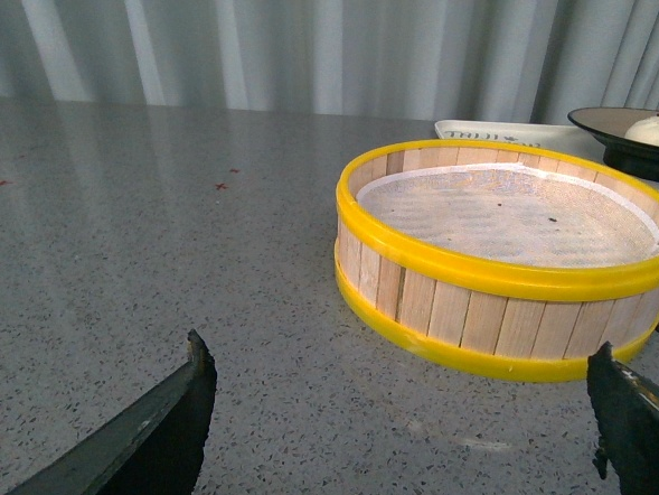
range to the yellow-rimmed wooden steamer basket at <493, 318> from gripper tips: 0.128 m
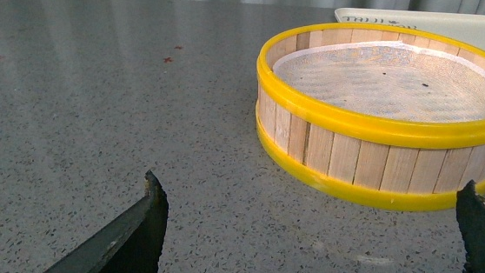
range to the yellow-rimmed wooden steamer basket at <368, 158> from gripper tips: 0.125 m
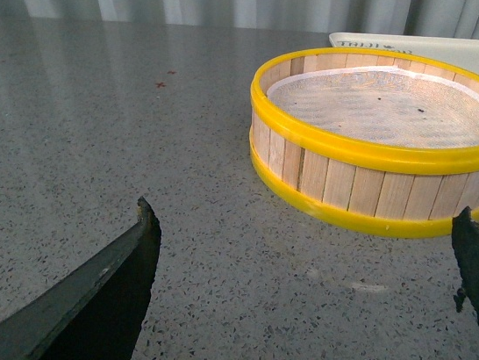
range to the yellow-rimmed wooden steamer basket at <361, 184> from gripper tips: 0.125 m
